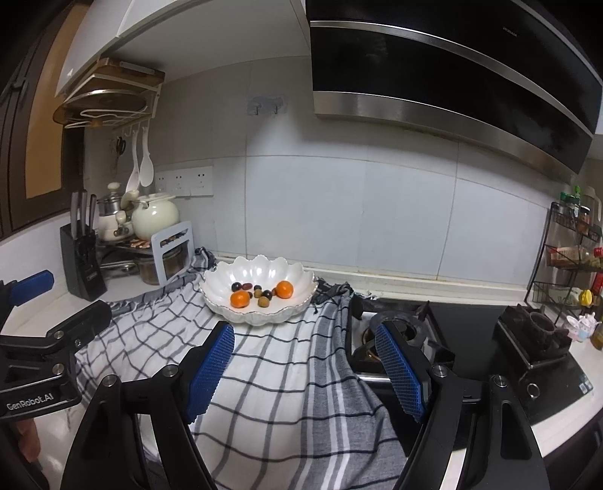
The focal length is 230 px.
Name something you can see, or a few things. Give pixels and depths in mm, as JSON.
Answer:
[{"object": "bowl", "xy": [290, 274], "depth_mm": 647}, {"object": "orange", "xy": [240, 299], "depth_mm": 518}]

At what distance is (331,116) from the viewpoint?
48.4 centimetres

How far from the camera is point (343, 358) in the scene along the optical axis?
1.169 ft

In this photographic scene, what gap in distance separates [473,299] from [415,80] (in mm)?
652

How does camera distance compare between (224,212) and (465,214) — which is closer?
(465,214)

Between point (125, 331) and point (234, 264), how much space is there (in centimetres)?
35.4

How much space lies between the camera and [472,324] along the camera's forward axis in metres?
0.48

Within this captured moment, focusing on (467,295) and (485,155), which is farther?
(467,295)

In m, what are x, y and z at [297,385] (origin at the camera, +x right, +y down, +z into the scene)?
(-0.013, 0.209, 0.346)

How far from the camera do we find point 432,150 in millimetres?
502

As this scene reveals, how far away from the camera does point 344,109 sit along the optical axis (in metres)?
0.43

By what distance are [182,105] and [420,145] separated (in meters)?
0.73

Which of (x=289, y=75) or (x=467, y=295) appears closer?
(x=289, y=75)

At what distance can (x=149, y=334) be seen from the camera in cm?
41.0

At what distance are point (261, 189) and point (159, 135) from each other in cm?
44.4

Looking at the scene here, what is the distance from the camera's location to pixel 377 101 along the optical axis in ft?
1.30

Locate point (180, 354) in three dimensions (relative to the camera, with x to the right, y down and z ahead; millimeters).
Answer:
(-239, 183, 373)

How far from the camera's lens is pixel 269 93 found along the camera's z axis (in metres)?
0.52
